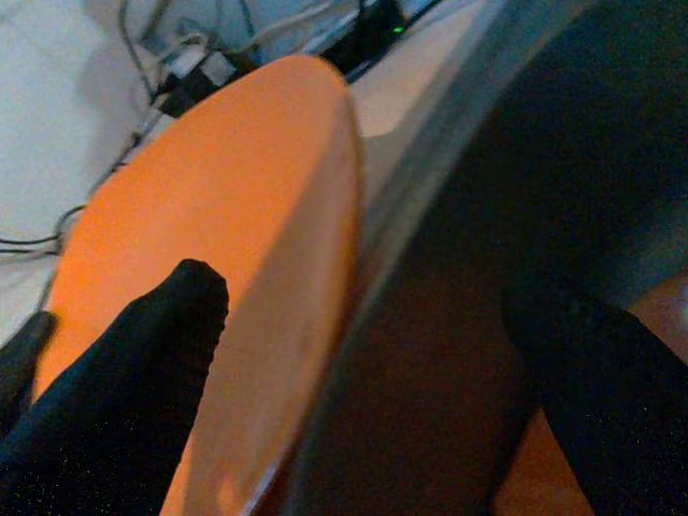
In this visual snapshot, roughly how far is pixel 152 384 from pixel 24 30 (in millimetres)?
785

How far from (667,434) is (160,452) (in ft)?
0.243

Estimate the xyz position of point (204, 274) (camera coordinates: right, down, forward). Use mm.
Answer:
(-29, 5, 91)

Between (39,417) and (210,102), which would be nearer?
(39,417)

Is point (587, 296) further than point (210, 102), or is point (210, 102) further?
point (210, 102)

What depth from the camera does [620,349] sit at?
6.7 centimetres

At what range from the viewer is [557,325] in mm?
77

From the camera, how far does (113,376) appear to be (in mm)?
62

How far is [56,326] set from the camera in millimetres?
244

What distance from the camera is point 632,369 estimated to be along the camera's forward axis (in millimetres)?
64

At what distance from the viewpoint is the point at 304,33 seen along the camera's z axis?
498mm

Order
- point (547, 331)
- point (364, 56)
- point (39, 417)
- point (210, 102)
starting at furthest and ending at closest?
point (364, 56), point (210, 102), point (547, 331), point (39, 417)

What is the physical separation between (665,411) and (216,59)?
624mm

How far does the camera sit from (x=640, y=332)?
6.9 cm

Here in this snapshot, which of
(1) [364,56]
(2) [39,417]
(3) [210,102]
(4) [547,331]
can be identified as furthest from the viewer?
(1) [364,56]

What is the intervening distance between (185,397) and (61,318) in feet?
0.713

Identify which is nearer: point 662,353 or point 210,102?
point 662,353

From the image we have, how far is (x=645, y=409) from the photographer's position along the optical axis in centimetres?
6.1

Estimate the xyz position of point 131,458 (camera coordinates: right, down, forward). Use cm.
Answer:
(-3.1, 3.0, 6.1)

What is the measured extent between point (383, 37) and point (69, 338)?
351 mm

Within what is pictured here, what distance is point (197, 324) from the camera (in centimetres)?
8.1

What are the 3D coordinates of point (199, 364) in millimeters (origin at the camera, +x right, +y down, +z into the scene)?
(-28, 22, 82)

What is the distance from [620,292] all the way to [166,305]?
290 mm
